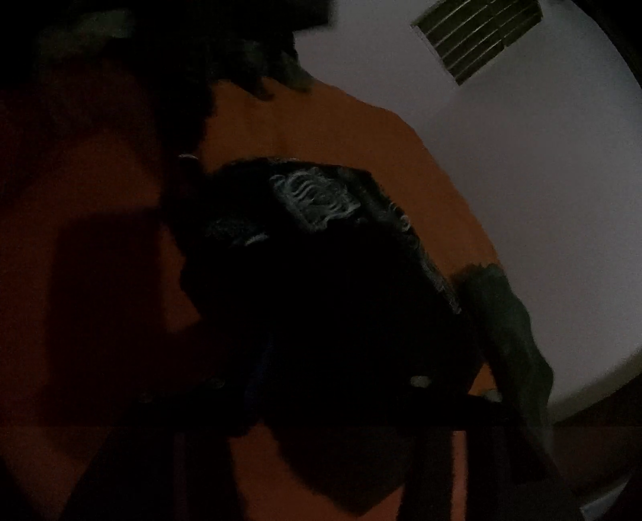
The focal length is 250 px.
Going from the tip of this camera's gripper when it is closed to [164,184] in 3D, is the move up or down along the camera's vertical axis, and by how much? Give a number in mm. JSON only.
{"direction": "up", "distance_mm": 122}

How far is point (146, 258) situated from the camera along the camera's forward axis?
15.4 cm

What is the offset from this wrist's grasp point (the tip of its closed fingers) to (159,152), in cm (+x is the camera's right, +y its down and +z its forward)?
(-17.7, -16.8, 7.7)

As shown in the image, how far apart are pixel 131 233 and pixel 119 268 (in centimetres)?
3.4

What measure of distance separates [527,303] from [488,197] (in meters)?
0.540

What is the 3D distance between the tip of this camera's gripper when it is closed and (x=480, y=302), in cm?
39.4

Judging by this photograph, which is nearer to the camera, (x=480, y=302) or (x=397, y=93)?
(x=480, y=302)

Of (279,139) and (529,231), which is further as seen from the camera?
(529,231)

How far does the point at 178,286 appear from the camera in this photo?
0.160 meters

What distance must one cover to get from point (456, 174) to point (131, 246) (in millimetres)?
1355

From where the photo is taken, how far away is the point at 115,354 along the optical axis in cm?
10.9

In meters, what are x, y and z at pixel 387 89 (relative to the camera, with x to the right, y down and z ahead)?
(0.342, -0.928, 0.967)

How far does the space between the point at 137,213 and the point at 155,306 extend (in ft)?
0.287

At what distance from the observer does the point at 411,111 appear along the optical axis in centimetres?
112.9

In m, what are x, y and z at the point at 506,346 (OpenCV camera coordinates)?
(0.352, 0.140, 0.352)

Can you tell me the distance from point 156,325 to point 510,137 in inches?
58.10

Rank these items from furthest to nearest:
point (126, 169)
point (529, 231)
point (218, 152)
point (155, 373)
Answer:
point (529, 231) → point (218, 152) → point (126, 169) → point (155, 373)

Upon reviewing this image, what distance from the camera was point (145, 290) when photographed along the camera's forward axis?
0.143 metres

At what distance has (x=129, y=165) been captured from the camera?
6.99 inches

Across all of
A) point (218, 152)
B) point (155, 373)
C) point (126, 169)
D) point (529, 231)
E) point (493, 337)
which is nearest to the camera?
point (155, 373)

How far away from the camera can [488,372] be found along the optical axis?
1.119 ft

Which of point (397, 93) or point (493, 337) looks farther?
point (397, 93)

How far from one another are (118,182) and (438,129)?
58.70 inches

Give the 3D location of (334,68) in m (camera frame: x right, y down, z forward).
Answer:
(0.063, -0.892, 0.805)

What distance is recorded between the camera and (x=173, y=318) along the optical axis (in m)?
0.147

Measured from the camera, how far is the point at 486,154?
0.943m

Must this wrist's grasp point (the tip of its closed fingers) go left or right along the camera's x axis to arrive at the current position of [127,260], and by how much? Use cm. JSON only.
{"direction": "left", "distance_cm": 14.4}
